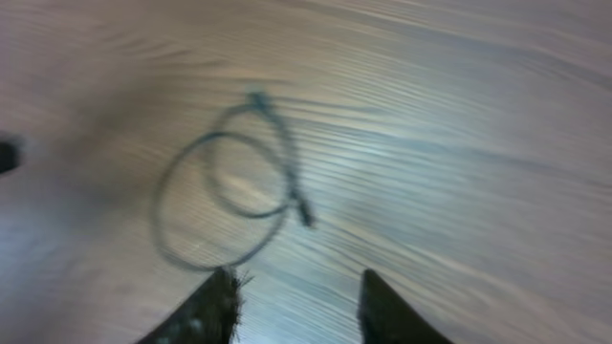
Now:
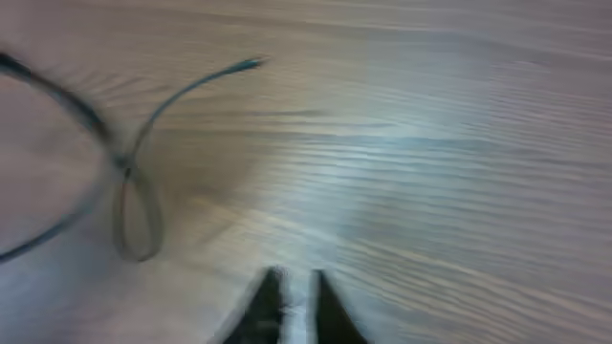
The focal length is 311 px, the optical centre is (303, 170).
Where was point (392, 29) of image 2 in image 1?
[467, 36]
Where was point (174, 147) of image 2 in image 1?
[221, 127]
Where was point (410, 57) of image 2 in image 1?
[482, 68]
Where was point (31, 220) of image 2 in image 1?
[56, 183]
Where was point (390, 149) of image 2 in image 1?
[451, 158]
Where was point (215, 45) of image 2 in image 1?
[278, 27]
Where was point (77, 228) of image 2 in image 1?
[106, 198]
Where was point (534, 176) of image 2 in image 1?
[596, 203]
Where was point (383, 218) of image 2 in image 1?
[435, 226]
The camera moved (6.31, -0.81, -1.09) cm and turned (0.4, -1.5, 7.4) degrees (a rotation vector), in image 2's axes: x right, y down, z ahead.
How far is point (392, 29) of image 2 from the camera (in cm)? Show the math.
Same point in image 1: (467, 36)
Lens distortion: small
With the camera's turn undone = (467, 36) rotated by (-0.4, 1.5, -7.4) degrees = (458, 16)
Disparity in x = 458 - 392 = 66 px
Pixels from centre = 458 - 303 = 155 px
Depth = (focal length * move right - pixels from centre * move ahead) / disparity = (311 * 6.31 - 155 * (-1.09)) / 66 = (1962.41 - (-168.95)) / 66 = 2131.36 / 66 = 32.3 cm
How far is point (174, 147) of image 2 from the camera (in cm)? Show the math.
Same point in image 1: (221, 127)
Lens distortion: small
With the camera's turn undone = (221, 127) rotated by (-0.4, 1.5, -7.4) degrees = (225, 140)
Disparity in x = 225 - 174 = 51 px
Pixels from centre = 225 - 303 = -78 px
Depth = (focal length * move right - pixels from centre * move ahead) / disparity = (311 * 6.31 - (-78) * (-1.09)) / 51 = (1962.41 - 85.02) / 51 = 1877.39 / 51 = 36.8 cm
